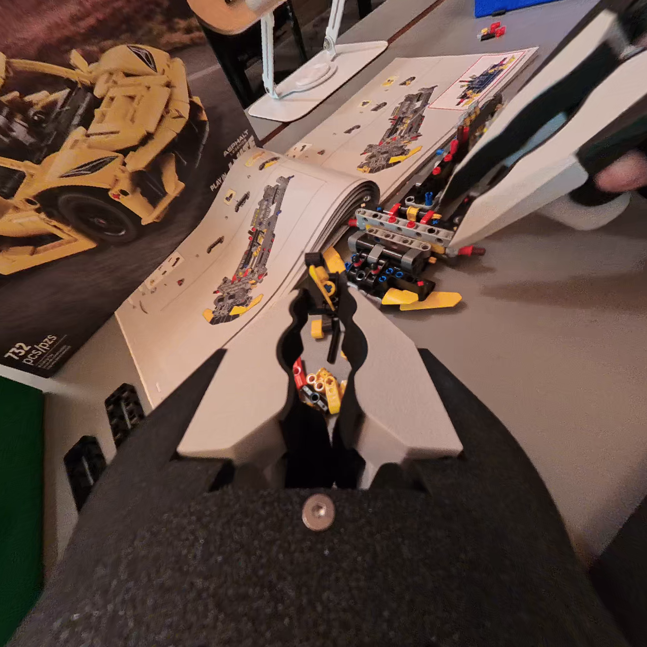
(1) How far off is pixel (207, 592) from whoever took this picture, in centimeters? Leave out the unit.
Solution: 4.1
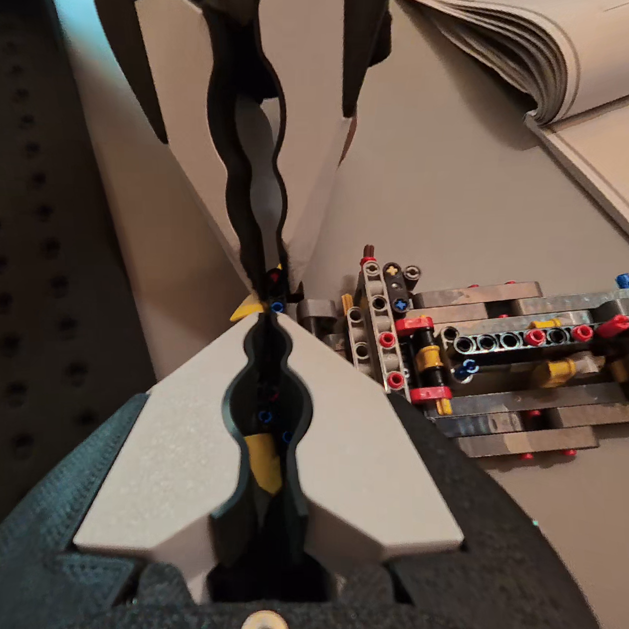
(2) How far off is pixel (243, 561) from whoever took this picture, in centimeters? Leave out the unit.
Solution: 13.4
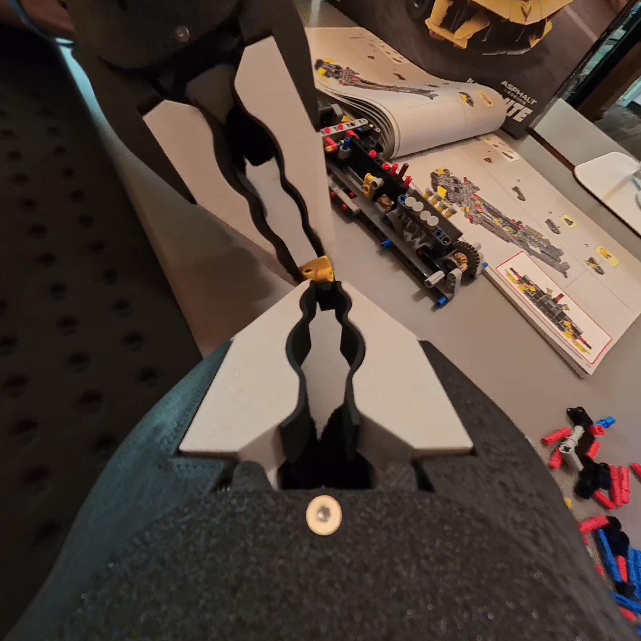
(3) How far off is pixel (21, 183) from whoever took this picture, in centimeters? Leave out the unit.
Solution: 17.8
